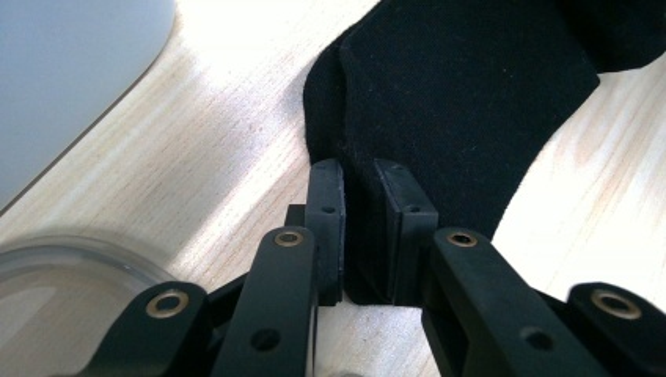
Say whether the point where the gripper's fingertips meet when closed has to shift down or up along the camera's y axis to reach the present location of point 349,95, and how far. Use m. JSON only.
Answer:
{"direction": "up", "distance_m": 0.029}

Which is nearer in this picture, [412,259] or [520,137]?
[412,259]

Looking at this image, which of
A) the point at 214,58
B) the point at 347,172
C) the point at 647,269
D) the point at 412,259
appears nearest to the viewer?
the point at 412,259

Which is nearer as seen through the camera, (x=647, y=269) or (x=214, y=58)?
(x=214, y=58)

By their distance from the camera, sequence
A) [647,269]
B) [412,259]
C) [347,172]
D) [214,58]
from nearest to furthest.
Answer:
[412,259]
[347,172]
[214,58]
[647,269]

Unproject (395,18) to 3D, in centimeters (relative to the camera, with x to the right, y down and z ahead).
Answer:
(2.1, -5.7, 11.4)

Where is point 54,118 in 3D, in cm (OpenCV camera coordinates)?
(-7.9, -2.0, 9.6)

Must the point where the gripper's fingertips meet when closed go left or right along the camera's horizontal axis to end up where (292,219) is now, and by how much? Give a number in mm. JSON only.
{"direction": "left", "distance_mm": 19}

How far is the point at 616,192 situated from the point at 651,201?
0.057 ft

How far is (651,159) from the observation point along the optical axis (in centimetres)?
14.6

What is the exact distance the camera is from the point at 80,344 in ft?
0.294

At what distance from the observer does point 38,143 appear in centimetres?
9.3

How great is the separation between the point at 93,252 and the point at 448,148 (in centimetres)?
10.9

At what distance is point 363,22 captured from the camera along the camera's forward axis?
0.362 ft

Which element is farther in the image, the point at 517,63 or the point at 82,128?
the point at 517,63

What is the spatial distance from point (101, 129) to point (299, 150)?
60 mm

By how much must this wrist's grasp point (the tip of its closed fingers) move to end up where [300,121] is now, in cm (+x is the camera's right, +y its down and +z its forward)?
(-2.1, -2.5, 0.4)

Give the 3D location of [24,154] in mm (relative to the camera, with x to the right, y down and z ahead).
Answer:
(-84, -9, 92)

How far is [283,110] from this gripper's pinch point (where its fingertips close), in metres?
0.039

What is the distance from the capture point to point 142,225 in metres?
0.099

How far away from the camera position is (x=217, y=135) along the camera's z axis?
109 mm

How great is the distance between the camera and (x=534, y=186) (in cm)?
13.1

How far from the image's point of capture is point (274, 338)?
4.4 centimetres

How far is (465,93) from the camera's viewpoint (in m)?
0.116

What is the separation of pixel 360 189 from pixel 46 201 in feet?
0.288

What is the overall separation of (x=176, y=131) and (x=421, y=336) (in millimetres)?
102

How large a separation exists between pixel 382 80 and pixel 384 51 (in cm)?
1.1
